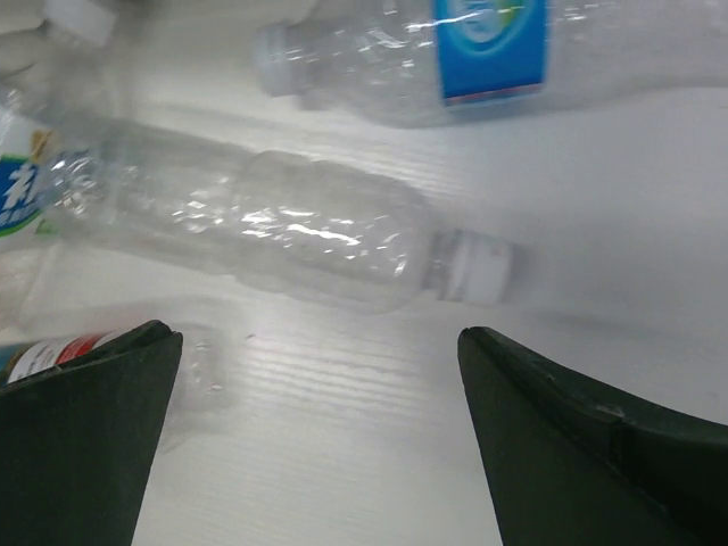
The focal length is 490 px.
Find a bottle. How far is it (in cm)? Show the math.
Pixel: (320, 230)
Endpoints: (43, 173), (507, 271)
Apparent size = √((507 − 43)² + (271 − 173)²) = 474 px
True size ≈ 22.3 cm
Depth = focal length × true size / apparent size = 490 × 22.3 / 474 = 23.1 cm
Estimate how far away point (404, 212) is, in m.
0.210
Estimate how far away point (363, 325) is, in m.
0.255
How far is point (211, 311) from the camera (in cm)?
27.4
